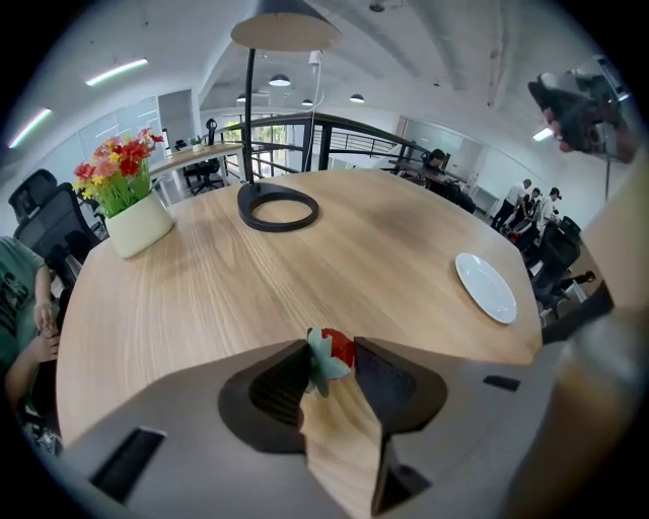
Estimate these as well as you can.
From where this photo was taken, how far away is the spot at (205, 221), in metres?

0.23 m

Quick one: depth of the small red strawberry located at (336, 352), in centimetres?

9 cm

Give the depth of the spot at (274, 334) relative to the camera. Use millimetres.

126 mm

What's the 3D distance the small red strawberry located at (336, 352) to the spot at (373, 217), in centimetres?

28 cm

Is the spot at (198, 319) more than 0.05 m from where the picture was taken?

Yes

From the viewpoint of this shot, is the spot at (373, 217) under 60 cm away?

Yes

